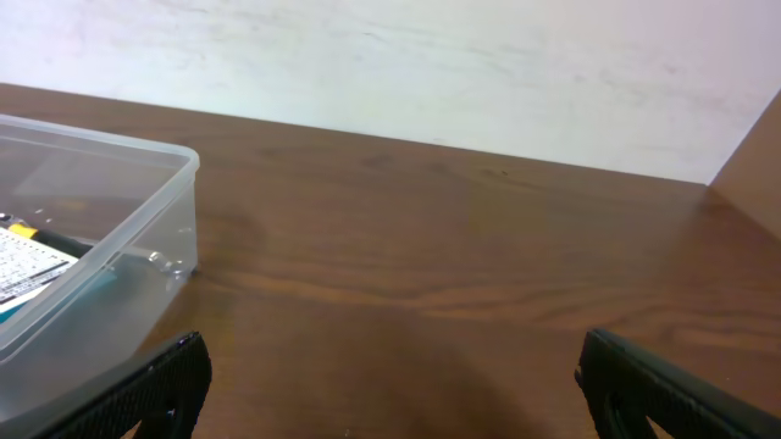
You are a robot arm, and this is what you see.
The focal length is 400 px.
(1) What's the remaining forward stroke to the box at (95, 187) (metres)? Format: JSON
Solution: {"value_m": 0.210}
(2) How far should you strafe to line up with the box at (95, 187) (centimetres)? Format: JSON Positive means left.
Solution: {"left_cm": 22.5}
